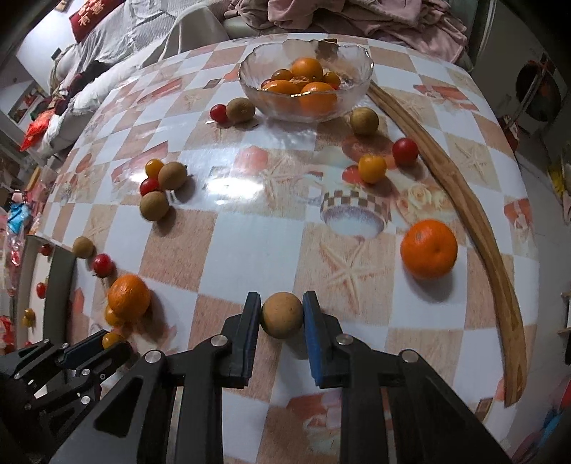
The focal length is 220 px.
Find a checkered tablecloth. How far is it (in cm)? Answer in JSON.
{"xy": [249, 232], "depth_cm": 15.6}
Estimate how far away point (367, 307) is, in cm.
12.9
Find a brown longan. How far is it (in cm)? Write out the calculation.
Pixel: (282, 315)
Endpoints: (281, 339), (283, 291)
Apparent span = √((283 − 281)² + (339 − 291)²) = 48 px
Actual span ≈ 2.7 cm
Distance from the camera = focal length × actual span / apparent span = 220 × 2.7 / 48 = 12.4 cm
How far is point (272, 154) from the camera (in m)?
0.17
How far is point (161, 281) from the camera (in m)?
0.15
